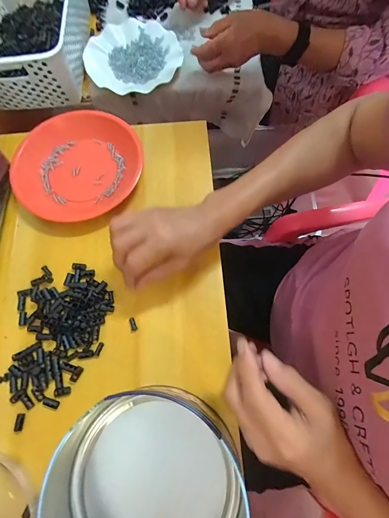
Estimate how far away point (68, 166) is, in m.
0.42
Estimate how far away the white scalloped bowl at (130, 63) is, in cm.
56.0
